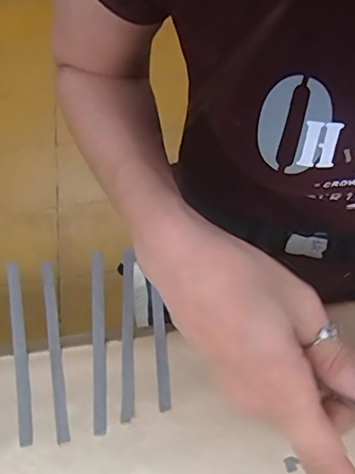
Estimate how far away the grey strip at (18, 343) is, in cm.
36.1
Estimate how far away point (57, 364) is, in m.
0.359
